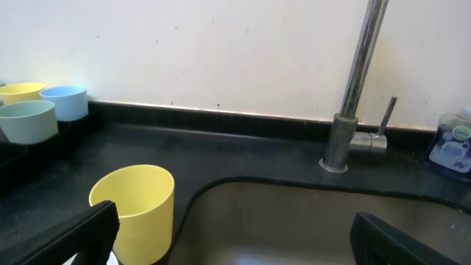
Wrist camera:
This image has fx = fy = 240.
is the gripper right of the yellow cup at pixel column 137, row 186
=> yes
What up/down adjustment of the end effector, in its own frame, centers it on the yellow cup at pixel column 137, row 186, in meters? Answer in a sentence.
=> The up/down offset of the yellow cup at pixel column 137, row 186 from the tool axis, in the gripper's frame, is 0.097 m down.
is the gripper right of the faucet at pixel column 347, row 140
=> no
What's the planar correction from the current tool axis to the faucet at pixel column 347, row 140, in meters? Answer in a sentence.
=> To center the faucet at pixel column 347, row 140 on the tool axis, the gripper moves 0.174 m right and 0.111 m down.
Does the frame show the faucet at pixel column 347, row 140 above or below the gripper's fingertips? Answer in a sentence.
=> The faucet at pixel column 347, row 140 appears above the gripper's fingertips in the frame.
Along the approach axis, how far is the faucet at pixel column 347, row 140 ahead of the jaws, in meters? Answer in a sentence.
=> The fingertips would draw level with the faucet at pixel column 347, row 140 after a forward move of 0.264 m.
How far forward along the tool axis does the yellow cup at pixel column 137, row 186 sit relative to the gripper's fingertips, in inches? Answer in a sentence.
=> Projected onto the approach axis, the distance from the fingertips to the yellow cup at pixel column 137, row 186 comes to 5.2 in.
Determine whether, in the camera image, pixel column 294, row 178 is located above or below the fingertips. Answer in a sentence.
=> Pixel column 294, row 178 appears above the fingertips in the camera image.
